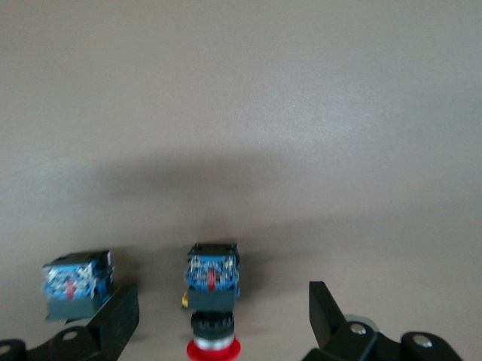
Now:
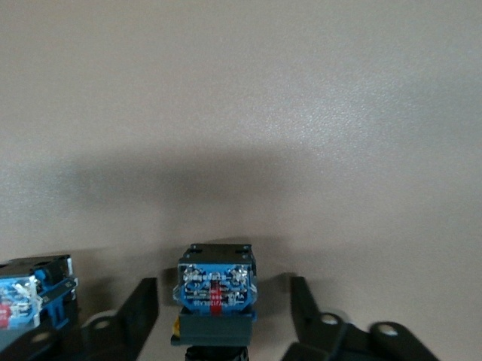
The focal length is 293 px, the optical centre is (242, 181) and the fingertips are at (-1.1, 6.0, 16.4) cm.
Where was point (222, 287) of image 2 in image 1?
[215, 272]
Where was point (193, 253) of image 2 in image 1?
[197, 249]
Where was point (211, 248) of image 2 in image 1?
[208, 246]
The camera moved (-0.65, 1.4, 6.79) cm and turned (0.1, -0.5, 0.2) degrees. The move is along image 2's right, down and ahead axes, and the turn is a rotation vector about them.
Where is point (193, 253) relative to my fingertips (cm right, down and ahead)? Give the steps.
Match in image 1: (197, 249)
Lens distortion: small
Corrected for the turn = (197, 249) rotated by (-0.1, 0.5, -0.2) degrees = (200, 250)
Shift in x = 200 - 193 = 7 px, too small to triangulate
Depth: about 14.4 cm
Right of the camera = (x - centre x) * depth / focal length = (193 - 242) * 14.4 / 293 = -2.4 cm
Down from the camera = (y - centre y) * depth / focal length = (253 - 181) * 14.4 / 293 = 3.5 cm
Offset = (right, down, depth) - fingertips = (-2.4, 3.5, 14.4) - (-1.1, 6.0, 16.4) = (-1.3, -2.5, -2.0) cm
Would the fingertips close on that exact spot? no
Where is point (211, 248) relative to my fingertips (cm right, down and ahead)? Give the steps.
Match in image 1: (208, 246)
Lens distortion: small
Corrected for the turn = (208, 246) rotated by (-0.1, 0.5, -0.2) degrees = (211, 247)
Shift in y = 247 - 248 = -1 px, too small to triangulate
Depth: about 14.9 cm
Right of the camera = (x - centre x) * depth / focal length = (211 - 242) * 14.9 / 293 = -1.6 cm
Down from the camera = (y - centre y) * depth / focal length = (248 - 181) * 14.9 / 293 = 3.4 cm
Offset = (right, down, depth) - fingertips = (-1.6, 3.4, 14.9) - (-1.1, 6.0, 16.4) = (-0.5, -2.6, -1.5) cm
Would the fingertips close on that exact spot? no
